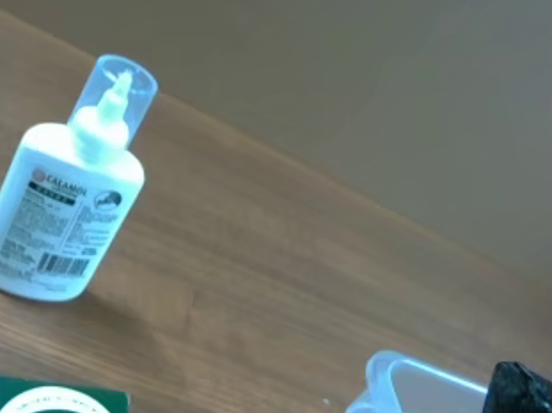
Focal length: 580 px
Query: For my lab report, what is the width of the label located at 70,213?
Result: about 0.049 m
